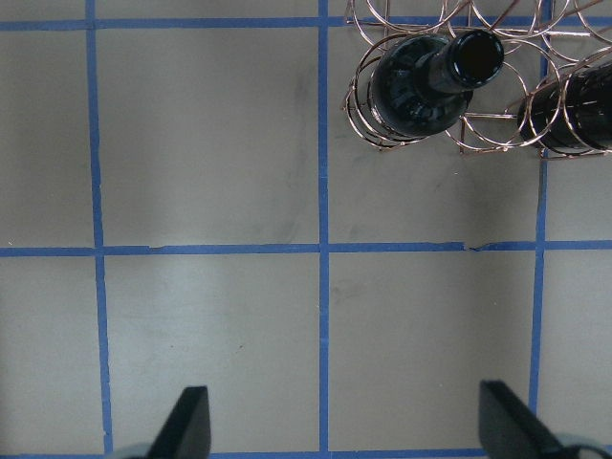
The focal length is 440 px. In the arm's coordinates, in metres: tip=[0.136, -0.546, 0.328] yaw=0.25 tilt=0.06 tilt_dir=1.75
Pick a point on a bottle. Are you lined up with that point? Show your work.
Bottle: pixel (426, 78)
Going straight down, the gripper lands at: (319, 273)
Error right in the picture ~ 0.063 m
Error up in the picture ~ 0.146 m
Picture right, in the arm's axes = (cos(yaw), sin(yaw)) = (cos(0.25), sin(0.25)) = (0.969, 0.247)
Picture up, in the arm's axes = (-sin(yaw), cos(yaw)) = (-0.247, 0.969)
Move = error right * picture right + error up * picture up = 0.063 * (0.969, 0.247) + 0.146 * (-0.247, 0.969) = (0.025, 0.157) m
Target = tip + move = (0.136, -0.546) + (0.025, 0.157) = (0.161, -0.389) m
Distance to move = sqrt(0.025**2 + 0.157**2) = 0.159 m
Lined up (within 0.02 m)? 0.159 >= 0.02, so no
